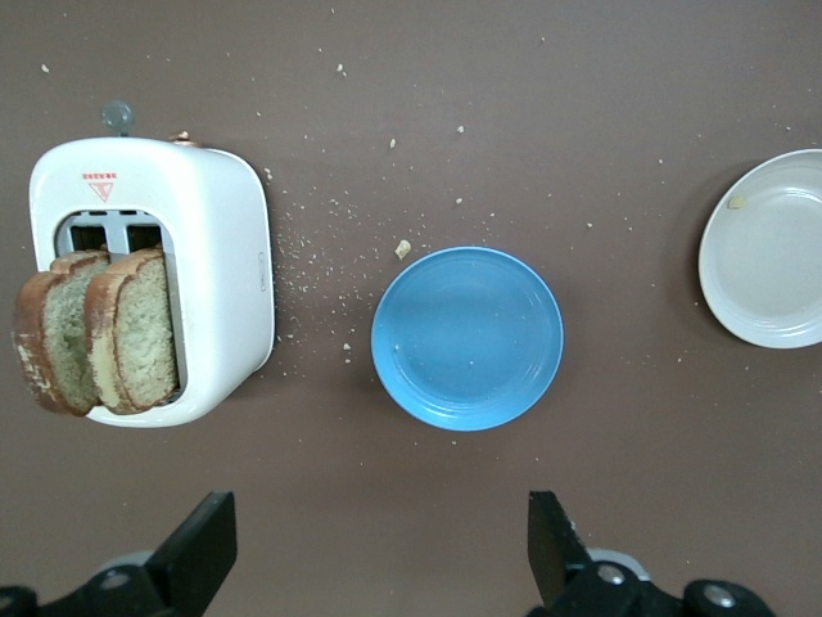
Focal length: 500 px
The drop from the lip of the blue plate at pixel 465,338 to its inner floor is 1.9 centimeters.
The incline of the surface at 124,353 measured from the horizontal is 88 degrees.
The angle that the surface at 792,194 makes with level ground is 1 degree.
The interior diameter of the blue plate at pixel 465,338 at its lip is 18.6 centimeters.
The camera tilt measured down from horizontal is 77 degrees.
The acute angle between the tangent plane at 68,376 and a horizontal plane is 89 degrees.
